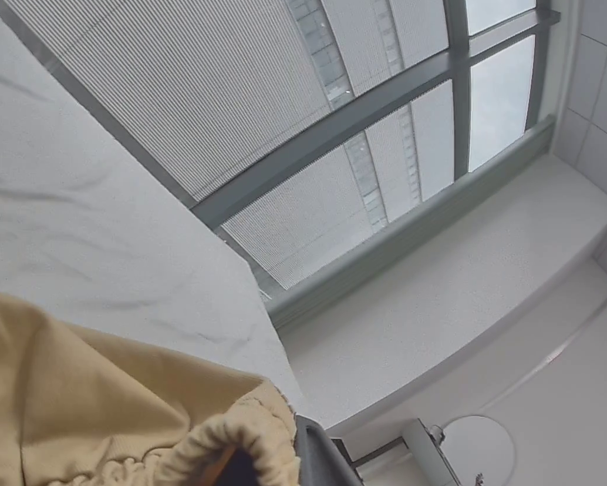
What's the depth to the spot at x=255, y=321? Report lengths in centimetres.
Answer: The spot at x=255, y=321 sits about 118.4 cm away.
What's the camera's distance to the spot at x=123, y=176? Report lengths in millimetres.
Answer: Depth: 822 mm.
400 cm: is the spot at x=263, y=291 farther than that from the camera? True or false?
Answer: False.
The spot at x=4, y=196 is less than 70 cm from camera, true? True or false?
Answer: True.
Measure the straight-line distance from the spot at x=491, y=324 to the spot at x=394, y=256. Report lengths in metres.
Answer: 0.799 m or so.
